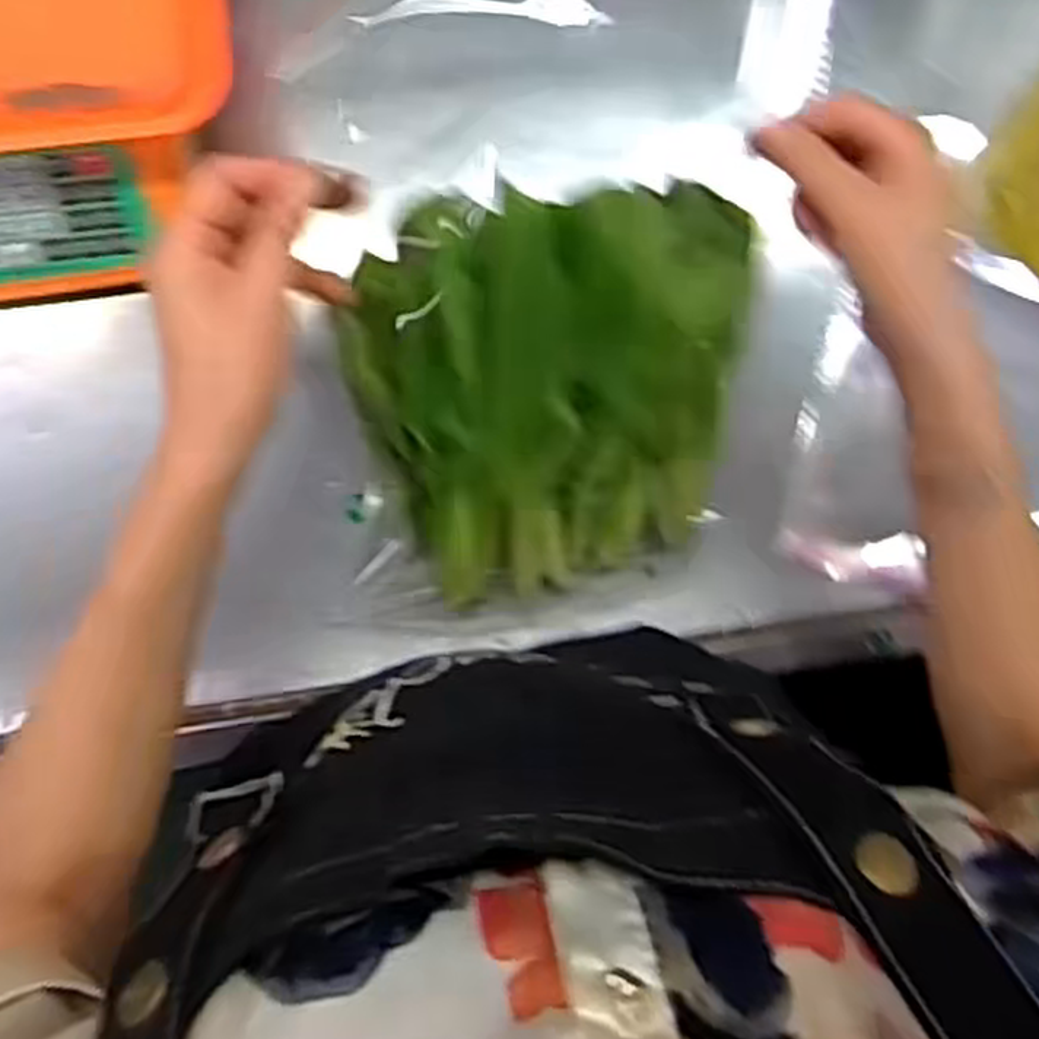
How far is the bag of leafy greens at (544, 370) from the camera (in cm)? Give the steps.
Edge pixels: (511, 184), (511, 597)
Actual size ~ 19.9 cm
Size in pixels = 597 - 184 = 413 px
Focal length ~ 1110 px
Distance = focal length * actual size / size in pixels = 1110 * 19.9 / 413 = 53.5 cm
